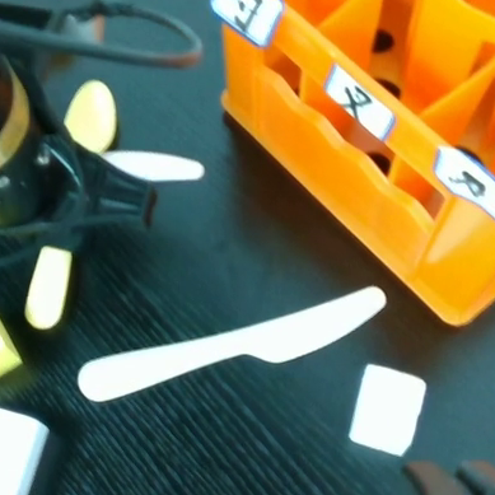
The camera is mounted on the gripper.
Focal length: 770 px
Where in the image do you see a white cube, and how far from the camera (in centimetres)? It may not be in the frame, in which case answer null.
<387, 406>, 39.9 cm
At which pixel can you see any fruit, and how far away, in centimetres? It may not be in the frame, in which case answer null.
null
